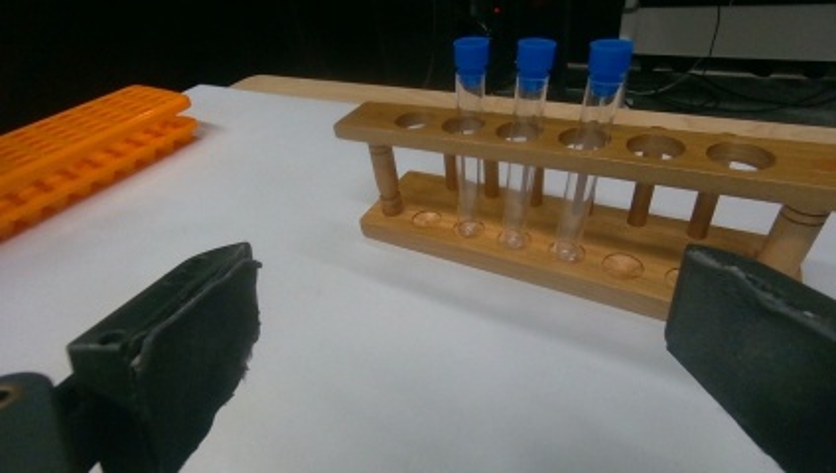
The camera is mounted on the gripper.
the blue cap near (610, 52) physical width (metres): 0.015
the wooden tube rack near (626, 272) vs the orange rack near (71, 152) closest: wooden tube rack
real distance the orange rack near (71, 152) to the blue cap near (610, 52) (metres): 0.441
